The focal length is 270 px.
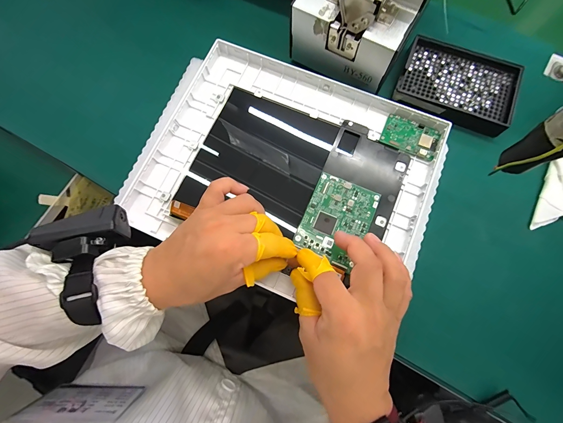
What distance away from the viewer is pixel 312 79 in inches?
13.18

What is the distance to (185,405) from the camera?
0.271 metres

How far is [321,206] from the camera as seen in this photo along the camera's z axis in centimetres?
29.7

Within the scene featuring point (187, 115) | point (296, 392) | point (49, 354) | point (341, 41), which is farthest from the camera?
point (296, 392)

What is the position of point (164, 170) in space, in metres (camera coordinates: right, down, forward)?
(-0.138, -0.049, 0.322)

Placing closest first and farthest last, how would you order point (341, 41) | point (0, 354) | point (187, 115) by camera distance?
1. point (0, 354)
2. point (341, 41)
3. point (187, 115)

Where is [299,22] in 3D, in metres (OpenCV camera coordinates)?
(0.020, -0.212, 0.304)

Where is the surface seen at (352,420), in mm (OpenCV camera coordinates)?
(55, 163, 212)

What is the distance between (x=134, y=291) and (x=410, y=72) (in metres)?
0.392

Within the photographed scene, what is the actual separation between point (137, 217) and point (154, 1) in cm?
45.0

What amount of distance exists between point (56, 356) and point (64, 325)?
0.034m

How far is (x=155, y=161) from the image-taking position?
0.319m

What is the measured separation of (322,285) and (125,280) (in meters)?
0.162

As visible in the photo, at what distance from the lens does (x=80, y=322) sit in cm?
22.5

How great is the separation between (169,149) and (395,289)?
0.291 m

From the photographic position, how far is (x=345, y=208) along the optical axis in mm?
296

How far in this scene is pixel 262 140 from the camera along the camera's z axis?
46.96 inches

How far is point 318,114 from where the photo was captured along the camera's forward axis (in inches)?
12.96

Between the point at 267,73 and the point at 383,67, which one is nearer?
the point at 383,67

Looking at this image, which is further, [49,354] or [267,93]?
[267,93]

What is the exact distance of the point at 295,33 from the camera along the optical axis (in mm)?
320

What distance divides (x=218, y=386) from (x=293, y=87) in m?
0.373
